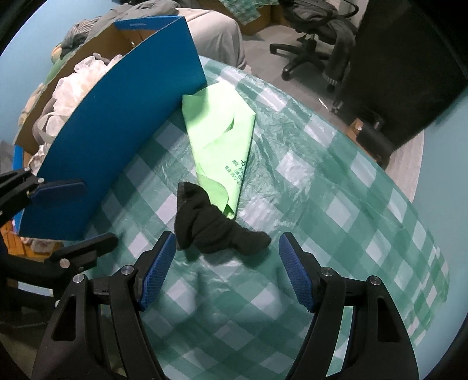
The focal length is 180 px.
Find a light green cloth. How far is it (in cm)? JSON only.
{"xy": [218, 117], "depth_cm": 20.3}
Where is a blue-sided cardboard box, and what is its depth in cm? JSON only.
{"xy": [160, 67], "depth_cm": 15.0}
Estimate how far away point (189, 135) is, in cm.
20.2
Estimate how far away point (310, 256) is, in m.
0.09
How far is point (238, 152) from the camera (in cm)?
18.4
